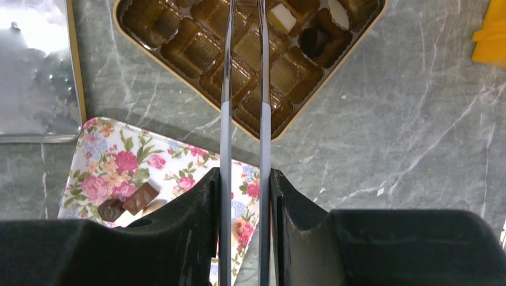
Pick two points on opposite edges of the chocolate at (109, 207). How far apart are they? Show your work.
Actual size: about 2.4 cm
Edge pixels: (104, 201), (117, 217)
Size in pixels = sqrt((117 - 104)^2 + (217 - 201)^2) = 21 px
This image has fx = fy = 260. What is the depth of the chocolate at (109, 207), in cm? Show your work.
Distance from the camera = focal length * actual size / size in pixels = 260 * 2.4 / 21 = 29.7 cm
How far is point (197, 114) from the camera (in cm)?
29.1
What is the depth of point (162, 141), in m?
0.29
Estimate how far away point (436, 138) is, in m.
0.33
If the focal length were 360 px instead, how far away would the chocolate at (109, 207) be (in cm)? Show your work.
Distance from the camera = focal length * actual size / size in pixels = 360 * 2.4 / 21 = 41.1 cm
